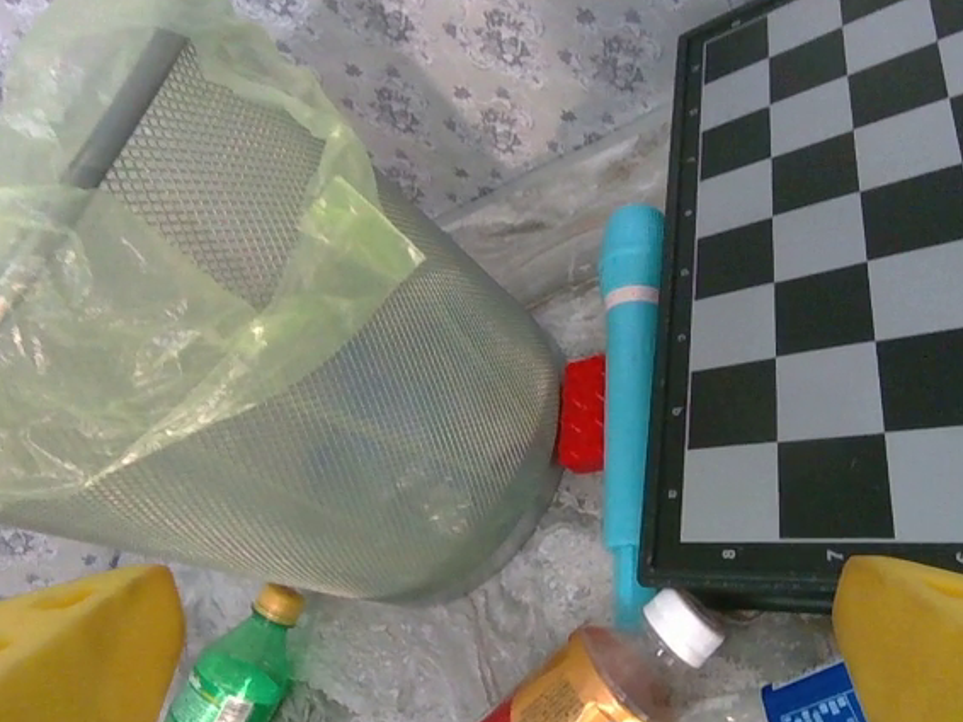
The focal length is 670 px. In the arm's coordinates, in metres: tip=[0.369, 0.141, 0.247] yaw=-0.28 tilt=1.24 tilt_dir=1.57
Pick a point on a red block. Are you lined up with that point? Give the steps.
Red block: pixel (581, 445)
Where the gripper would land if lowered straight down: below the image
Offset right in the image ≈ -0.105 m
Offset up in the image ≈ 0.160 m
Image right, in the arm's axes = (cos(yaw), sin(yaw)) = (cos(-0.28), sin(-0.28)) = (0.961, -0.276)
Image up, in the arm's axes = (-sin(yaw), cos(yaw)) = (0.276, 0.961)
Move = offset right × image right + offset up × image up = -0.105 × (0.961, -0.276) + 0.160 × (0.276, 0.961) = (-0.057, 0.183) m
Target = tip + move = (0.369, 0.141) + (-0.057, 0.183) = (0.312, 0.324) m
Distance to move = √((-0.057)² + 0.183²) = 0.192 m
Lined up (within 0.02 m)? 0.192 ≥ 0.02, so no
